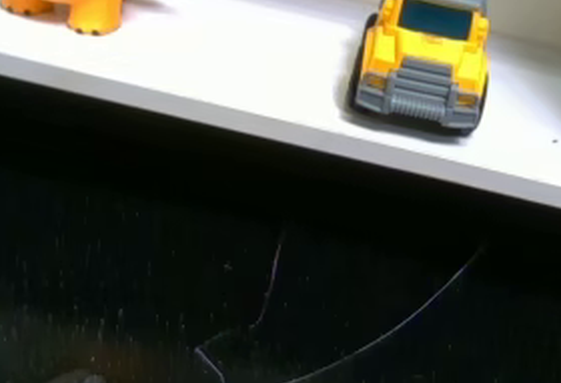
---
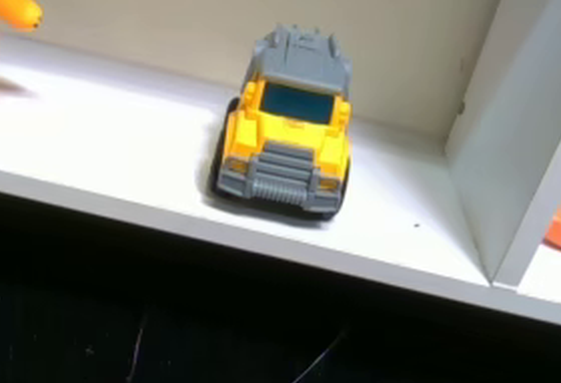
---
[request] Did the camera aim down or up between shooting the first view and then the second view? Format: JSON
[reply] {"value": "up"}
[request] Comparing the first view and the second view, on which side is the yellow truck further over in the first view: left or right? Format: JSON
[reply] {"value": "right"}
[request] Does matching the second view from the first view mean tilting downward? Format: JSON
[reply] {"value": "no"}
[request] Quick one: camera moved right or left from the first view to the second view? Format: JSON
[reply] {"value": "right"}
